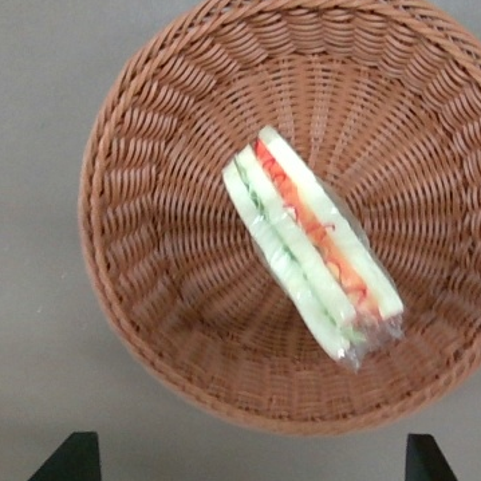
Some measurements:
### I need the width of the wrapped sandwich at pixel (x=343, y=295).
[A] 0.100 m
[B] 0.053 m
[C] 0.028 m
[B]

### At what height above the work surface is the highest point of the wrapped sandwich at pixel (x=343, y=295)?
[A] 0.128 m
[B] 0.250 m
[A]

